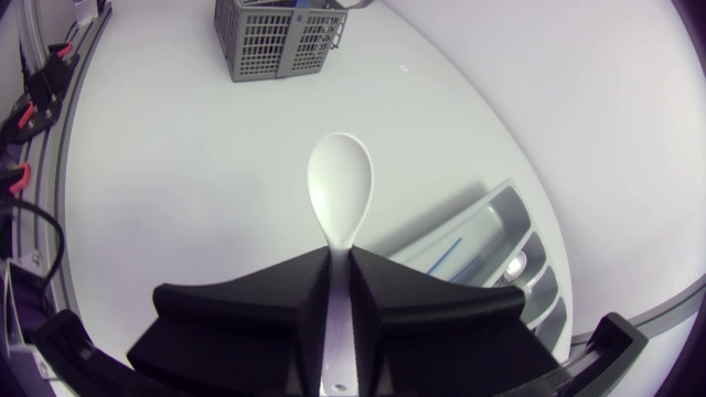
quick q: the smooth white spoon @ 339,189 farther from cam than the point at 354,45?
no
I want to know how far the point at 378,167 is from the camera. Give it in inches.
12.6 in
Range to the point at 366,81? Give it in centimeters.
41.1 cm
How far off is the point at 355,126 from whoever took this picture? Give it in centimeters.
34.2 cm
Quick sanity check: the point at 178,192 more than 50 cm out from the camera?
no
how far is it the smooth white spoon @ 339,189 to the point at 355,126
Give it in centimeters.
25.9 cm
